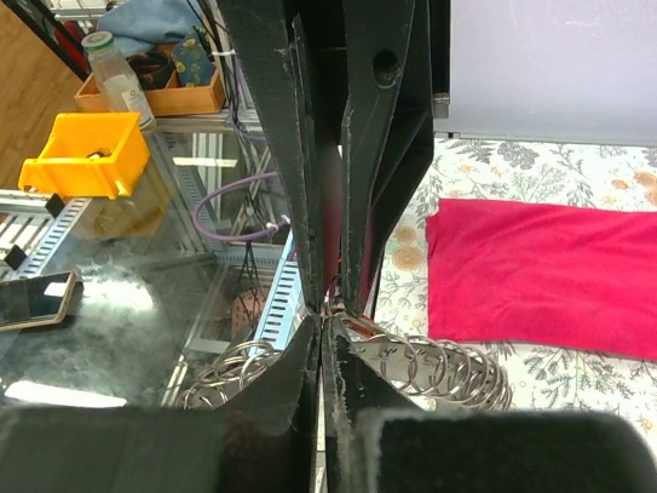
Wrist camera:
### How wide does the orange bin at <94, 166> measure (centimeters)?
About 16.7 cm.

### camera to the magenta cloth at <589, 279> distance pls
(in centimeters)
About 54.2 cm.

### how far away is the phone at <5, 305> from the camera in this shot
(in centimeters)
About 61.3 cm.

